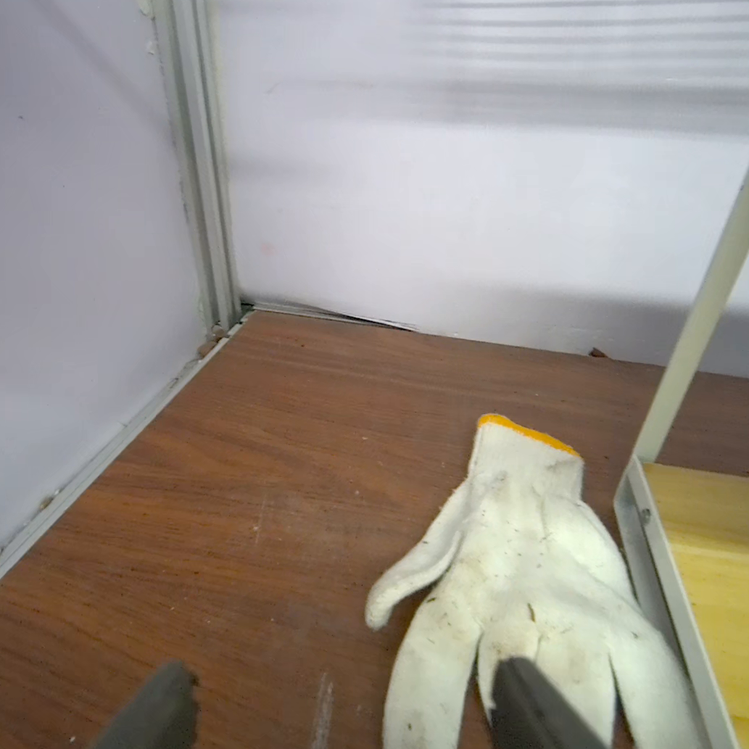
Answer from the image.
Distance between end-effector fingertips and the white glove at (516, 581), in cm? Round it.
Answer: 16 centimetres
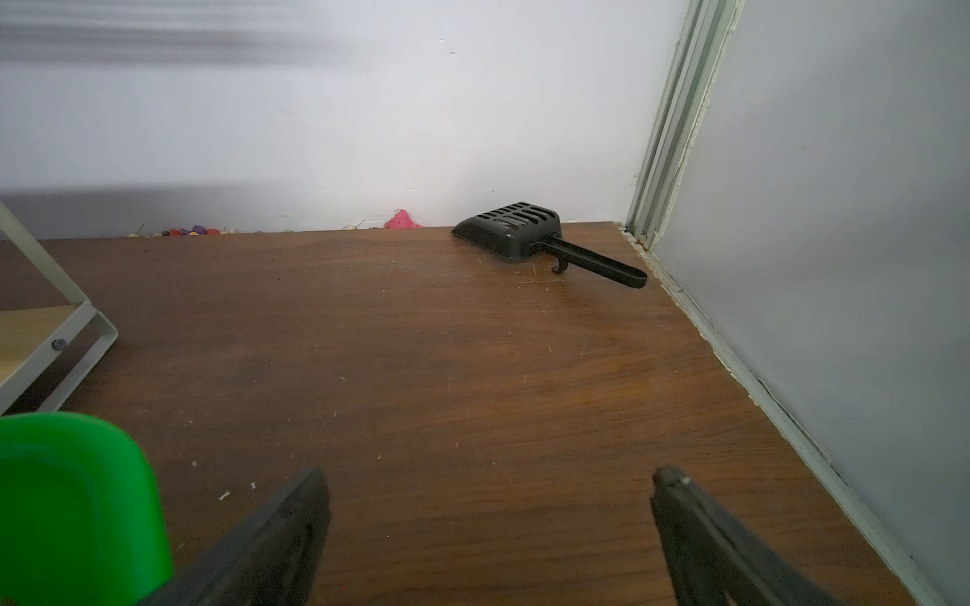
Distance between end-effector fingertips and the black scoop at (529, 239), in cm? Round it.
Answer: 30 centimetres
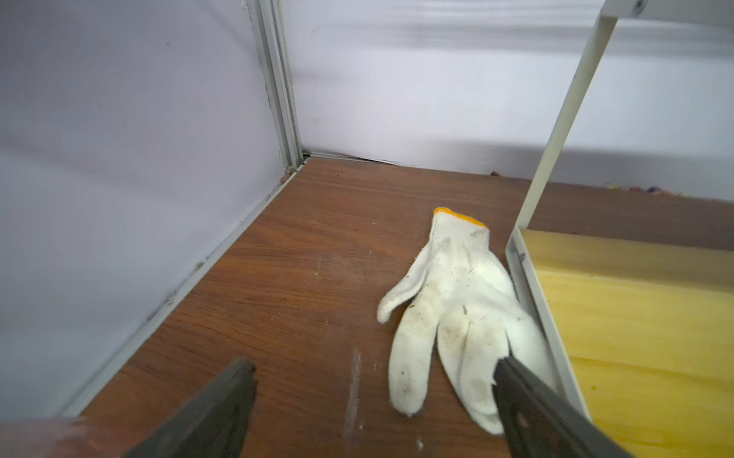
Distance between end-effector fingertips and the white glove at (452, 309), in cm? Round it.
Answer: 14 centimetres
